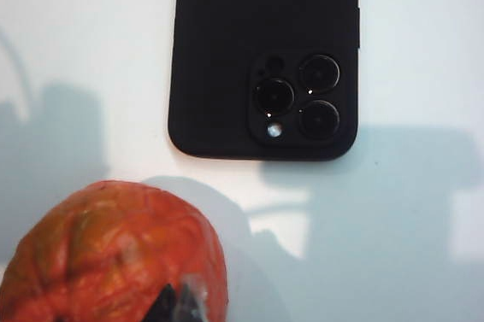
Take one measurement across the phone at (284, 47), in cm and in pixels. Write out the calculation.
True size: about 7.9 cm
Edge pixels: (173, 45), (357, 49)
Size in the image = sqrt((357 - 173)^2 + (49 - 45)^2) = 184 px
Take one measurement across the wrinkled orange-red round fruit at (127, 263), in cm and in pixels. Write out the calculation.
True size: about 6.7 cm
Edge pixels: (9, 263), (224, 263)
Size in the image = 224 - 9 = 215 px
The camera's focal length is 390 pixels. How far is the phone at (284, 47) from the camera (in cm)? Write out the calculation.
Distance from the camera = focal length * true size / size in the image = 390 * 7.9 / 184 = 16.7 cm
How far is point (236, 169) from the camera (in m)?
0.169
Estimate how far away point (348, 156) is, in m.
0.160
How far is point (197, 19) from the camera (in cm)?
17.5
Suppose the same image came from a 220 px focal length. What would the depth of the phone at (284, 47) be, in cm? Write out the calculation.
Distance from the camera = focal length * true size / size in the image = 220 * 7.9 / 184 = 9.4 cm
